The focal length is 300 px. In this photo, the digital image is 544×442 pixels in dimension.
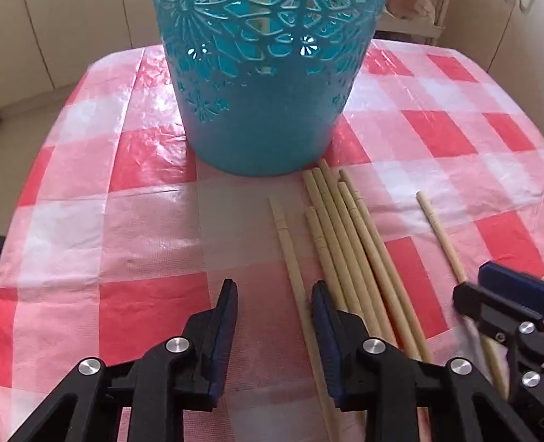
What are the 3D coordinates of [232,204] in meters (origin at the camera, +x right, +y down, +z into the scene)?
(-0.021, -0.009, 0.158)

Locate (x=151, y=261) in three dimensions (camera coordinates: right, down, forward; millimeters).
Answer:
(-59, 20, 136)

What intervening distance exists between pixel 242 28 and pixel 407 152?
0.148 meters

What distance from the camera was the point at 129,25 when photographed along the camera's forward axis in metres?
0.745

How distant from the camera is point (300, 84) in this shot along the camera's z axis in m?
0.116

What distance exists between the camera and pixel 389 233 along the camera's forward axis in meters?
0.155

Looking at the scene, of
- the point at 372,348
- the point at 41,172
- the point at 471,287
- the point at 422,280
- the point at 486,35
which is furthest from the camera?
the point at 486,35

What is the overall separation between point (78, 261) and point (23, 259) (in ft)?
0.139

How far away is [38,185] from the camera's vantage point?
155mm

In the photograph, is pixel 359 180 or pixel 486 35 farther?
pixel 486 35

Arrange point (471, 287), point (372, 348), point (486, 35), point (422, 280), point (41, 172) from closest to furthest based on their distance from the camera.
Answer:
point (372, 348) → point (471, 287) → point (422, 280) → point (41, 172) → point (486, 35)

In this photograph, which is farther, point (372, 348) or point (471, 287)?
point (471, 287)

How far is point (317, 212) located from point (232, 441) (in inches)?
4.70

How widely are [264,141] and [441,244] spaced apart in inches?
4.53

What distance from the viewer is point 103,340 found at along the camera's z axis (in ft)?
0.366

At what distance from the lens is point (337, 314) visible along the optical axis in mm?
97

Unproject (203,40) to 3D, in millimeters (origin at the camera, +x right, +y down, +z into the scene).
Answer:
(-27, -71, 100)

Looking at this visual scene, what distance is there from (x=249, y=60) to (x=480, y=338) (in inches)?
6.83

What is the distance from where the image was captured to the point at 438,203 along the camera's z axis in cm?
16.8

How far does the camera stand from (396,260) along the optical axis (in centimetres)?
14.5

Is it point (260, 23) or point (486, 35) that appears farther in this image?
point (486, 35)

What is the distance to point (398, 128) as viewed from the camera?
0.677ft

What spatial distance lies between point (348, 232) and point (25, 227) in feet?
0.631
